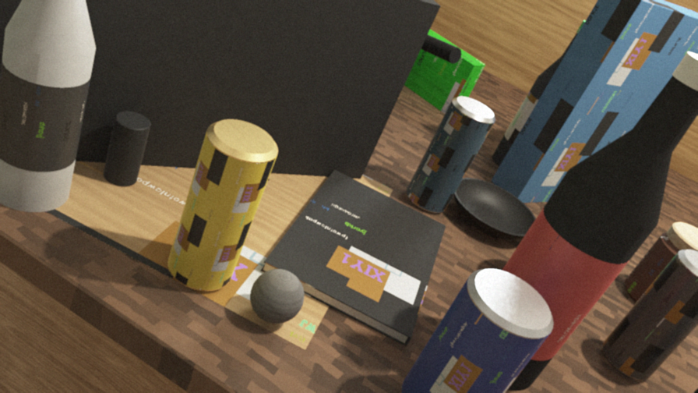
From the camera's viewpoint, is the cylinder at pixel x=126, y=148 closer in than the bottle at pixel x=602, y=215?
(a) Yes
(b) No
Answer:
(b)
From the camera's viewpoint, is the can at pixel x=657, y=320 closer in than the ball at pixel x=276, y=296?
(a) No
(b) Yes
Answer:
(a)
From the camera's viewpoint, is the spot at x=377, y=233 closer in than the spot at x=555, y=276?
(a) Yes
(b) No
Answer:
(b)
